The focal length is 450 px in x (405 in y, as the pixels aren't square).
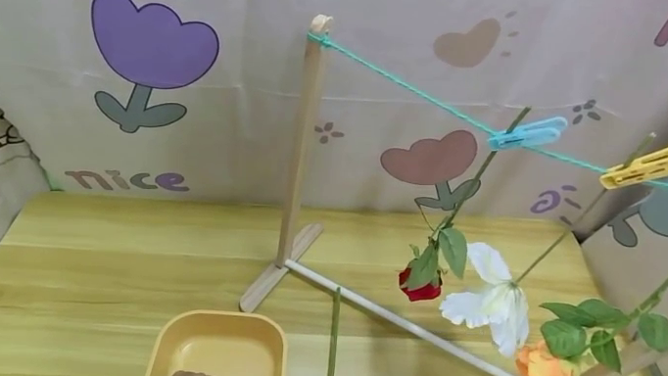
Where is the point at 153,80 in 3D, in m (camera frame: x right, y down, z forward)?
(-0.230, -0.151, 0.557)

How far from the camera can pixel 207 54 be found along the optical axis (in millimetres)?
537

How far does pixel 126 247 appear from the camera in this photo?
0.713m

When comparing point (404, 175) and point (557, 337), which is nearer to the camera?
point (557, 337)

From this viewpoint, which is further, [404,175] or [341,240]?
[341,240]

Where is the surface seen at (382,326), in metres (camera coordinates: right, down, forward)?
(0.072, 0.230, 0.675)

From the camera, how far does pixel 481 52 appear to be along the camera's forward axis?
0.569 meters

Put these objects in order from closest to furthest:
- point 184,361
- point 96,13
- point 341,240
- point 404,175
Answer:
1. point 96,13
2. point 184,361
3. point 404,175
4. point 341,240

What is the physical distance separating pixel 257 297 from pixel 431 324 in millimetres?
258

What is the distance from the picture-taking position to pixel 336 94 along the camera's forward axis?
59.0 cm

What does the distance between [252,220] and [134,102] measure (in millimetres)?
319

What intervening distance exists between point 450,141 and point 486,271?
0.817 ft

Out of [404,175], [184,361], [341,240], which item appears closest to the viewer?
[184,361]

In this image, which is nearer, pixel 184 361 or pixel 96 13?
pixel 96 13

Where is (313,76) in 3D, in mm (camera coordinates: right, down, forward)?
(-20, -116, 425)

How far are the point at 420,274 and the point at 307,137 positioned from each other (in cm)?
20.8

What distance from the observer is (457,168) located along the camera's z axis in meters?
0.741

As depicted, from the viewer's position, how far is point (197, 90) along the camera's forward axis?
576 mm

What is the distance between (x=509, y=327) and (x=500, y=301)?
0.106ft

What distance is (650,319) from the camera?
42.5cm

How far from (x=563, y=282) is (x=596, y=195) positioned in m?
0.176

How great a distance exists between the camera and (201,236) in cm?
75.8

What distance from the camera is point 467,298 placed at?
1.595 feet
